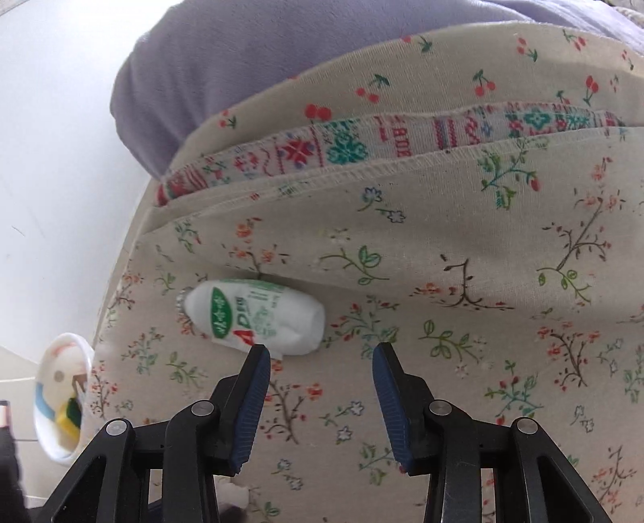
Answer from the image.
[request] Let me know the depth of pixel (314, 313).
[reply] 167 mm
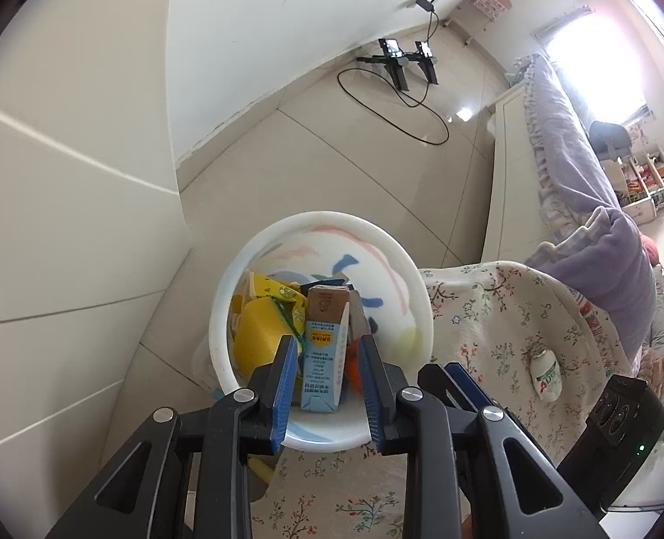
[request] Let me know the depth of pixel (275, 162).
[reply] 564 mm
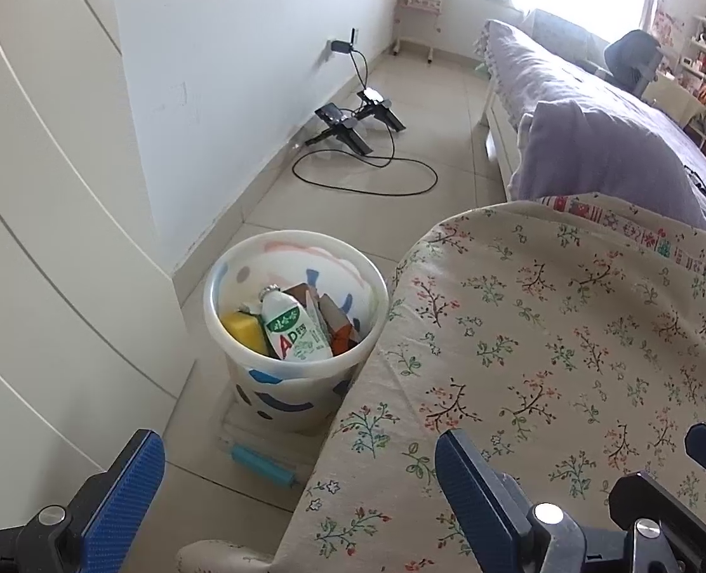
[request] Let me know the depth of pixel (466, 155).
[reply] 1438 mm
